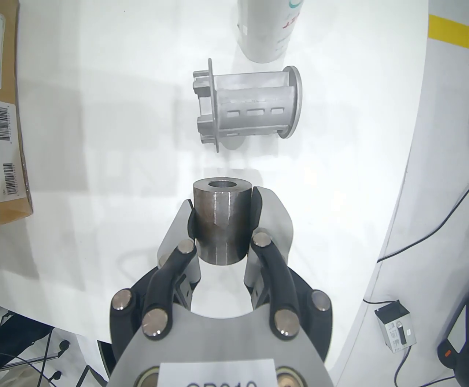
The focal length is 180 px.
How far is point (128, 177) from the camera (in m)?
0.175
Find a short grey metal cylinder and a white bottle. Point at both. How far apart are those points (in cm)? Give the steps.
Short grey metal cylinder: at (222, 201), depth: about 10.0 cm
White bottle: at (268, 23), depth: about 9.6 cm
Difference across the image: about 10.6 cm
Depth difference = 10.0 - 9.6 = 0.4 cm
Total distance = sqrt(difference across the image^2 + depth difference^2) = sqrt(10.6^2 + 0.4^2) = 10.6 cm
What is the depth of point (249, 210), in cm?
10.9
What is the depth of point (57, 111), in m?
0.165
